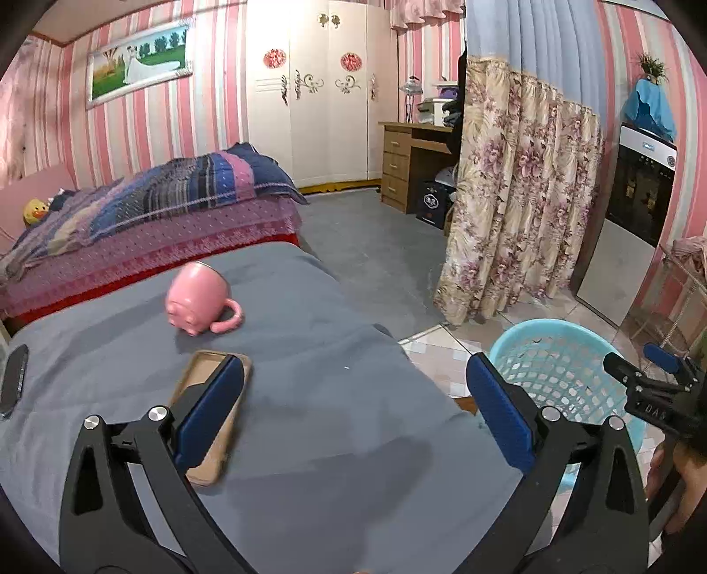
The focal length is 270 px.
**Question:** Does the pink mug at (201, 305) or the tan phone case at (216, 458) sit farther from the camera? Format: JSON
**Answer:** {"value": "pink mug"}

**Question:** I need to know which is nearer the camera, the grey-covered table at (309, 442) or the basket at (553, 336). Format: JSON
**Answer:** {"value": "grey-covered table"}

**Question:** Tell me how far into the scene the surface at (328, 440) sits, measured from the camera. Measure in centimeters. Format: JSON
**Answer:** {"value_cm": 20.7}

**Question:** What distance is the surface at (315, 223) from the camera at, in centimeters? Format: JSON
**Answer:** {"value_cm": 195.8}

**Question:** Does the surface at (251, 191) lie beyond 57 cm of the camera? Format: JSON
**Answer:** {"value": true}

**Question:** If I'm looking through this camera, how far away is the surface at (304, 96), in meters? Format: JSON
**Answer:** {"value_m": 2.086}

